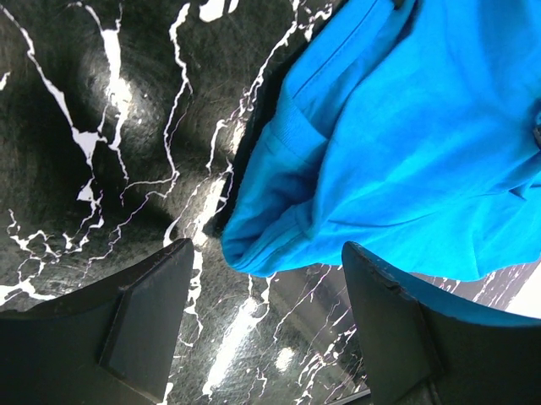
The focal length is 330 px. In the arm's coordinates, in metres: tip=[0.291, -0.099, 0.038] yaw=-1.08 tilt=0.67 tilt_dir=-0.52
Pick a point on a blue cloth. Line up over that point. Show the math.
Blue cloth: at (397, 148)
Where the gripper would land: (248, 230)
Gap right in the picture ≈ 0.092 m
Gap up in the picture ≈ 0.028 m
Picture right, in the arm's axes = (cos(yaw), sin(yaw)) = (cos(-1.08), sin(-1.08)) = (0.471, -0.882)
Picture up, in the arm's axes = (-sin(yaw), cos(yaw)) = (0.882, 0.471)
Move = gap right × picture right + gap up × picture up = 0.092 × (0.471, -0.882) + 0.028 × (0.882, 0.471) = (0.068, -0.068) m
New position = tip + move = (0.291, -0.099) + (0.068, -0.068) = (0.359, -0.167) m
Length of the move = √(0.068² + (-0.068)²) = 0.096 m
Lined up to begin with (within 0.02 m)? 0.096 ≥ 0.02, so no
